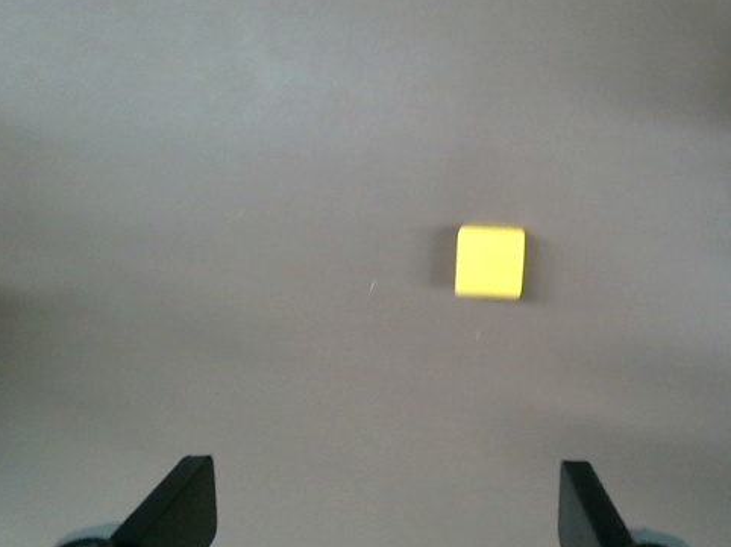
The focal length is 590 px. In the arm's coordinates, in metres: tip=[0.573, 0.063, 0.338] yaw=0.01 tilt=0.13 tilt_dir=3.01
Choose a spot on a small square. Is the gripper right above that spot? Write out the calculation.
Small square: pixel (492, 264)
Going straight down, the gripper lands at: (466, 293)
Offset right in the image ≈ 0.022 m
Offset up in the image ≈ 0.031 m
Image right, in the arm's axes = (cos(yaw), sin(yaw)) = (cos(0.01), sin(0.01)) = (1.000, 0.010)
Image up, in the arm's axes = (-sin(yaw), cos(yaw)) = (-0.010, 1.000)
Move = offset right × image right + offset up × image up = 0.022 × (1.000, 0.010) + 0.031 × (-0.010, 1.000) = (0.022, 0.031) m
New position = tip + move = (0.573, 0.063) + (0.022, 0.031) = (0.595, 0.094) m
Length of the move = √(0.022² + 0.031²) = 0.038 m
Lined up (within 0.02 m)? 0.038 ≥ 0.02, so no
